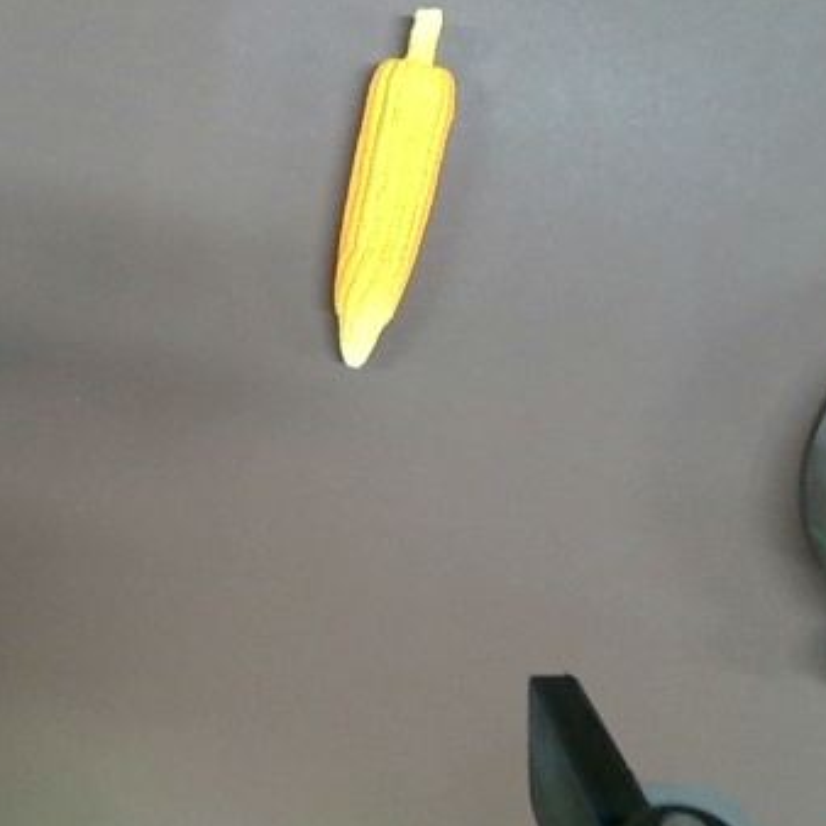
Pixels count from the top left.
Tell me the distance from the viewpoint to the corn.
(a) 42.5 inches
(b) 182.8 inches
(c) 20.5 inches
(d) 88.2 inches
c
What would you say the width of the corn is?
(a) 2.8 inches
(b) 1.9 inches
b
How long would the corn be if I held it up to a ruler?
(a) 4.4 inches
(b) 8.3 inches
b
